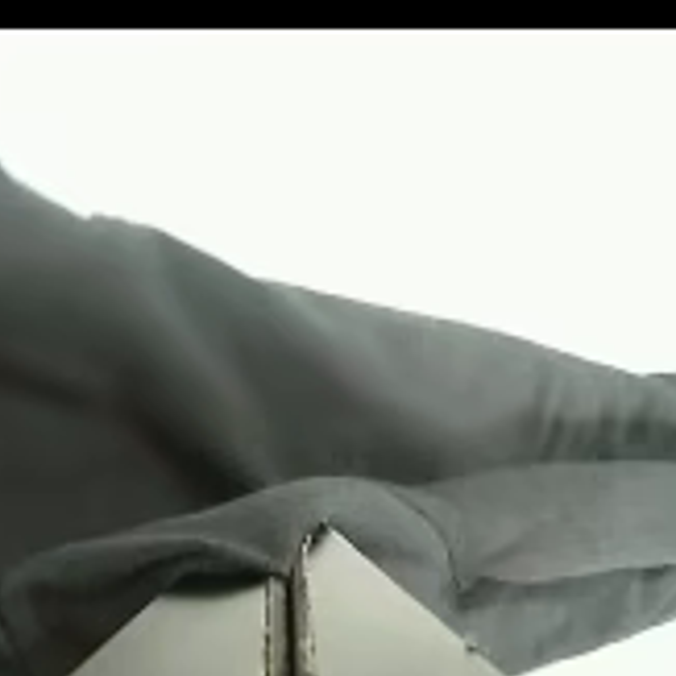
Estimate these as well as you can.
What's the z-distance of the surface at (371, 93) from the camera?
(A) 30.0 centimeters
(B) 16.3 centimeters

A

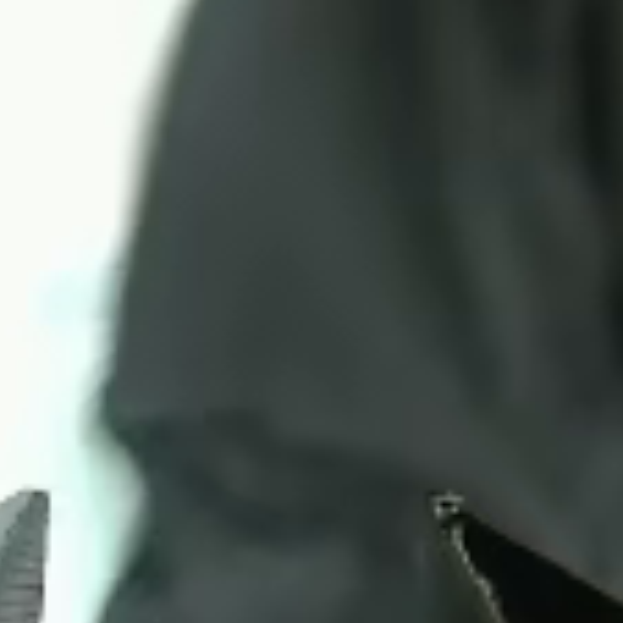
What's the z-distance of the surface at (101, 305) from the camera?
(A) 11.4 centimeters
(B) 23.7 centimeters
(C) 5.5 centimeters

B

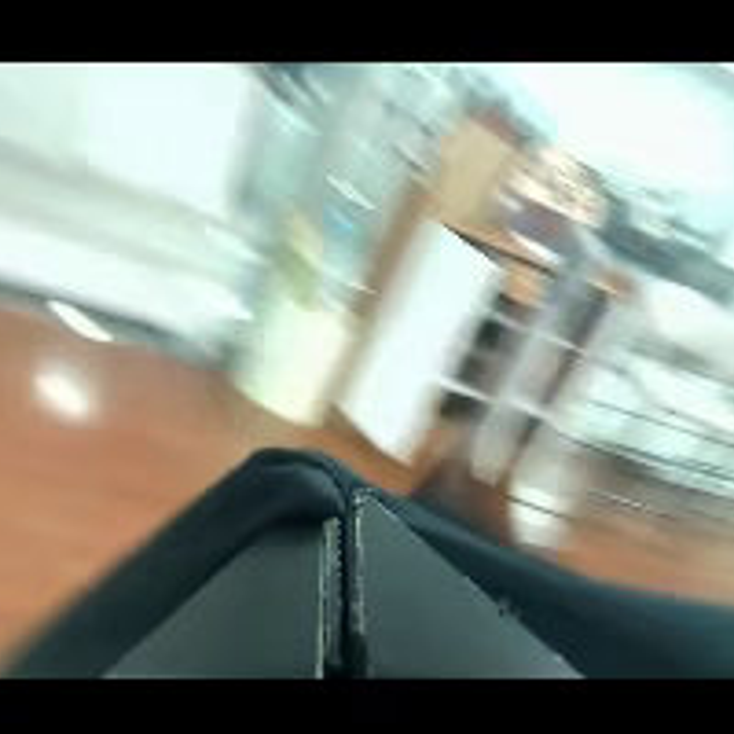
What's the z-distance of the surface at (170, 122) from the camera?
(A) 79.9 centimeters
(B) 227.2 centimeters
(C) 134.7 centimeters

C

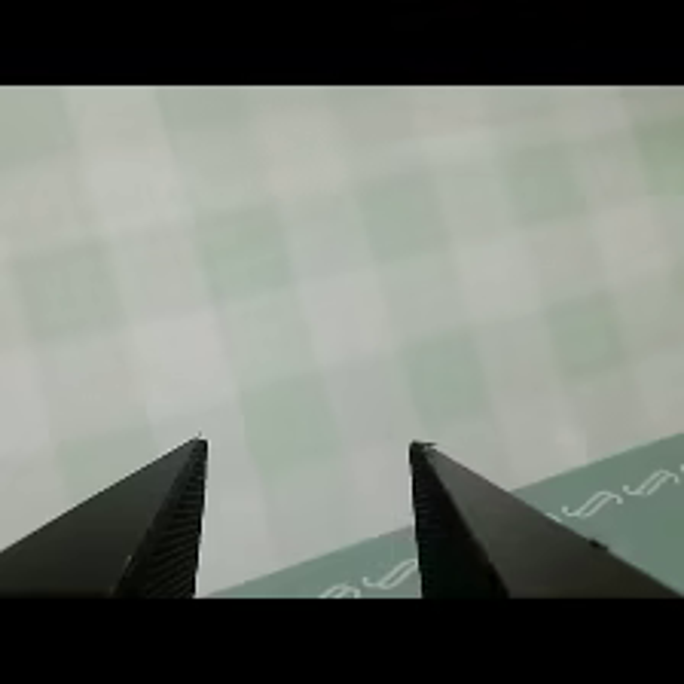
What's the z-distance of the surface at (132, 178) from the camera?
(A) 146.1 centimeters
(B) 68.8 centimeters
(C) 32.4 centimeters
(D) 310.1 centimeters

C

